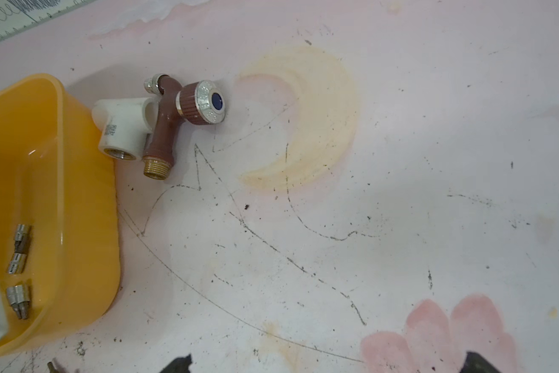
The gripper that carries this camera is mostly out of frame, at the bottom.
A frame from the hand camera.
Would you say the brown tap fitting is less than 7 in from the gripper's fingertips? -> no
